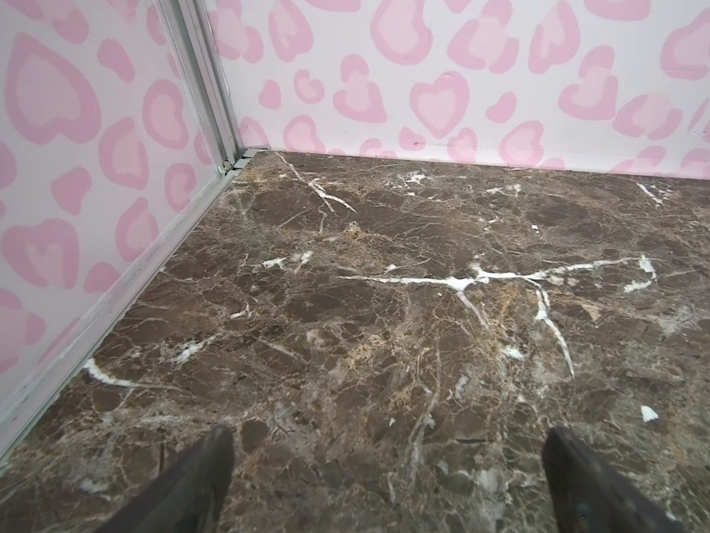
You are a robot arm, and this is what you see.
Depth to point (222, 227), please. I need it in metres.
0.337 meters.

Please estimate how far point (511, 4) lies from point (99, 470). I need it in metres.
0.488 meters.

How far away from the viewer does point (413, 349) sit in metres?
0.228 meters.

Could you estimate how far point (529, 370) is from the camera in metres?
0.210 meters.

I want to know how far point (570, 367) is from the camera. I need it in metres.
0.209 meters.

How far are point (268, 6) and point (529, 370) from each other in metres?
0.438 meters.

Is it point (99, 470) or point (268, 6) that's closer to the camera?
Point (99, 470).

Please tell me the depth of point (511, 4) as seen from the camera. I need it in metres.
0.322 meters.

